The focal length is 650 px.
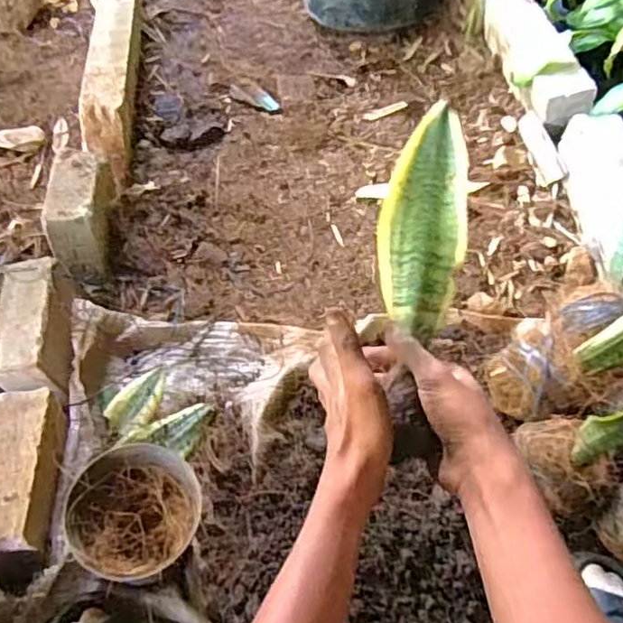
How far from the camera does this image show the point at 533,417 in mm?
831

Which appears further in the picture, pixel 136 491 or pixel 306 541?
pixel 136 491

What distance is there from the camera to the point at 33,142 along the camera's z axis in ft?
4.03

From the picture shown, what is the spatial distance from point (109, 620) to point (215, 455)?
0.23 meters

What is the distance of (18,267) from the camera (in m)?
0.86

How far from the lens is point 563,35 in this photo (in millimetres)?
1179

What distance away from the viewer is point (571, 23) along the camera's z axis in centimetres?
120.7

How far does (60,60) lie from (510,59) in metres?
0.98

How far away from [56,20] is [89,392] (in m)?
1.11

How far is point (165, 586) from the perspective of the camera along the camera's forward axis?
2.396 ft

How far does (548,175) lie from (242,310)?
0.58 meters

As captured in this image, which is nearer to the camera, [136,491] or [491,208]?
[136,491]

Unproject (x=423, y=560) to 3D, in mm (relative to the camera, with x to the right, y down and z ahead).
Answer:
(125, 283, 767)

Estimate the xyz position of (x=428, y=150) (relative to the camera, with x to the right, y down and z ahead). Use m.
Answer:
(0.096, -0.136, 0.551)

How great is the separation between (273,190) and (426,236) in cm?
69.0

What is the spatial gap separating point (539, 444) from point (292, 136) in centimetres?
77.6

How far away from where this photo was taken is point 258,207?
1.16 metres

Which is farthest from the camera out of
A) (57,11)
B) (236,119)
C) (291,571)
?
(57,11)

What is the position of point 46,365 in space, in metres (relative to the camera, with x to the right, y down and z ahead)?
(-0.340, 0.068, 0.799)

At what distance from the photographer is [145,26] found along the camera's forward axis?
1483 millimetres

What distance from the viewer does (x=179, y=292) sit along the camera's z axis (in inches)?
40.41

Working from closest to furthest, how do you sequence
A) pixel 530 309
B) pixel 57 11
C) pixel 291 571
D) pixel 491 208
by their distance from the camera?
1. pixel 291 571
2. pixel 530 309
3. pixel 491 208
4. pixel 57 11

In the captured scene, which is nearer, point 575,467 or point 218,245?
point 575,467
